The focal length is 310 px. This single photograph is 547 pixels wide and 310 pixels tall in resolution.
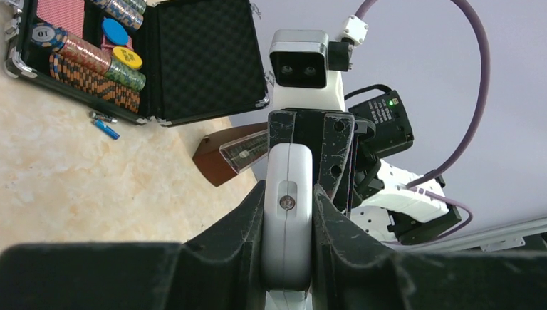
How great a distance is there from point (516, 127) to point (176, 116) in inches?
31.30

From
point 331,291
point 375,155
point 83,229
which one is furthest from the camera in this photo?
point 83,229

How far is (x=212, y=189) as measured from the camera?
70.5 cm

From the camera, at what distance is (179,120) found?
569mm

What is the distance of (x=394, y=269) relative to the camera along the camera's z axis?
1.54 inches

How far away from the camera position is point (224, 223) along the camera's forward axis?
0.318 feet

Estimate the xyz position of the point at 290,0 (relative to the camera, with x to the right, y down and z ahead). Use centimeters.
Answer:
(4.8, -41.8, 82.1)

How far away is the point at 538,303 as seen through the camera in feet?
0.100

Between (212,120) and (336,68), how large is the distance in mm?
601

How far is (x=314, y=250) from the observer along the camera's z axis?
4.23 inches

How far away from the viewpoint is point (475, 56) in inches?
28.23

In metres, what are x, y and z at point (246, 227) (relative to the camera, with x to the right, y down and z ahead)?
(-0.008, 0.022, 0.094)

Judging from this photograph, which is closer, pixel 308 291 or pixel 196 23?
pixel 308 291

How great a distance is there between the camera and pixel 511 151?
74.3 centimetres

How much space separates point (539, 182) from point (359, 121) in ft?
2.460

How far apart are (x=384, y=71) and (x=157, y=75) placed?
1.815 ft

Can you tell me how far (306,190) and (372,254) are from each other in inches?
1.65

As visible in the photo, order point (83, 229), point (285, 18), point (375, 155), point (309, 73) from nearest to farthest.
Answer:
point (309, 73) → point (375, 155) → point (83, 229) → point (285, 18)

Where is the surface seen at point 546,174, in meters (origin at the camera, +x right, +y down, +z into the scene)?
(0.685, 0.048, 0.733)

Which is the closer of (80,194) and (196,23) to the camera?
(80,194)

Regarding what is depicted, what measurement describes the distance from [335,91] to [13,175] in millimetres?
381

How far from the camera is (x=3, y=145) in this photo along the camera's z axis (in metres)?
0.372

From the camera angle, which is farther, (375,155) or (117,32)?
(117,32)
